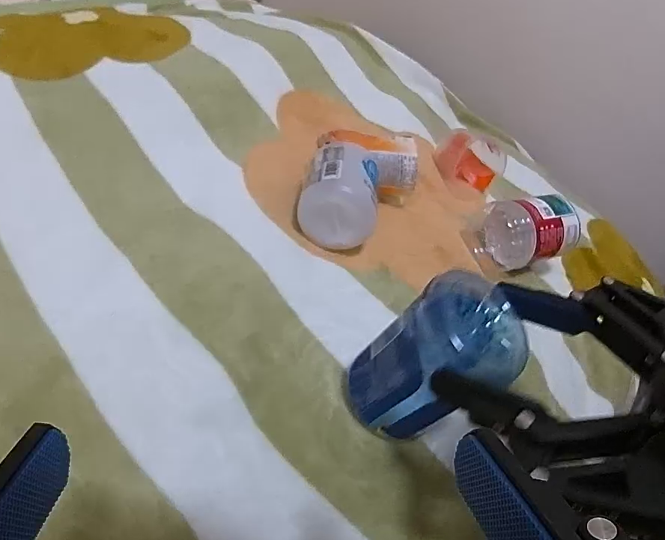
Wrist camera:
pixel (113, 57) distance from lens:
14.7 inches
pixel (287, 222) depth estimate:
13.2 inches
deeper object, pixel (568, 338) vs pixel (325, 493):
pixel (568, 338)
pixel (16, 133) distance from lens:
11.1 inches
